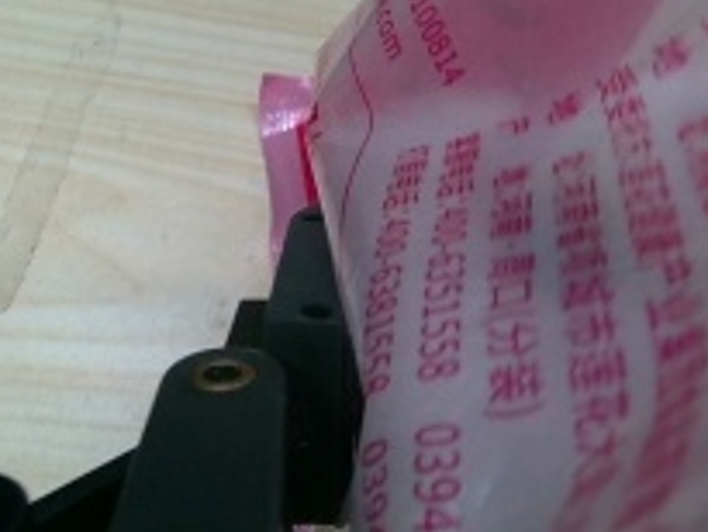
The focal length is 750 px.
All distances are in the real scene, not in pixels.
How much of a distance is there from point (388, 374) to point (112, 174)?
10.9 cm

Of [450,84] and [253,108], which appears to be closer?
[450,84]

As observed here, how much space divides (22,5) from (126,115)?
0.048 metres

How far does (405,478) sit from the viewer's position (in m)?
0.068

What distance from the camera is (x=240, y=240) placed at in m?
0.158

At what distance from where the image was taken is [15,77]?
0.179m

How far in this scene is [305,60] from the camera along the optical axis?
0.622 ft

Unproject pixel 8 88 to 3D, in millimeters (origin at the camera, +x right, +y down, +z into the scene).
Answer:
(-81, -42, 177)

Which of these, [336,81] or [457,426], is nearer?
[457,426]

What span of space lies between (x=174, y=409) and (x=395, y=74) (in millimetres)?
63

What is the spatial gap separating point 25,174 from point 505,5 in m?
0.113

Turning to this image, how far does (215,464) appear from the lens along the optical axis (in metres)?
0.064

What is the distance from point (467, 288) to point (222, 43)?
5.26 inches

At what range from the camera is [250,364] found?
0.078 m

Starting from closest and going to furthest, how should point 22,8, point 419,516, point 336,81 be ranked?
point 419,516, point 336,81, point 22,8

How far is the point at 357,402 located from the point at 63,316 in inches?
3.30

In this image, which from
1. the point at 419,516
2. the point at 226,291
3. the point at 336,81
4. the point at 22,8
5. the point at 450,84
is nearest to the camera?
the point at 419,516

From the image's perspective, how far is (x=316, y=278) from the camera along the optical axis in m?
0.096

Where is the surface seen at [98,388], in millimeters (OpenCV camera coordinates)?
(-47, 22, 139)

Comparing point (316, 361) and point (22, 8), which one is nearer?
point (316, 361)

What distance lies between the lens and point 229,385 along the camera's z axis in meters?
0.076

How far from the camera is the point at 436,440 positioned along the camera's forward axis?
6.9 centimetres

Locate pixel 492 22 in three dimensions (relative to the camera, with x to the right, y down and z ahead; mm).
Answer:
(19, -33, 99)
